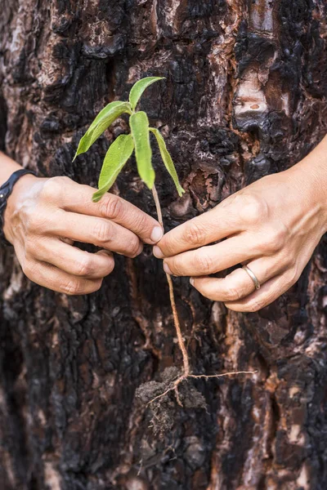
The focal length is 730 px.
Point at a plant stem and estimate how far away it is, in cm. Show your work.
Location: (173, 296)
Endpoints: (154, 184), (186, 376)
Span in pixels = √((186 - 154)² + (376 - 184)²) = 195 px
Actual span ≈ 14.4 cm
Depth = focal length · actual span / span in pixels = 730 · 14.4 / 195 = 53.9 cm
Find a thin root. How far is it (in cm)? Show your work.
Location: (195, 376)
Endpoints: (147, 403), (257, 371)
Span in pixels = √((257 - 147)² + (403 - 371)²) = 115 px
Actual span ≈ 8.5 cm
Depth = focal length · actual span / span in pixels = 730 · 8.5 / 115 = 54.0 cm
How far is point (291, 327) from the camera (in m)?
0.576
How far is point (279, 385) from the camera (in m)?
0.591
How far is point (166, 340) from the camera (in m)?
0.596
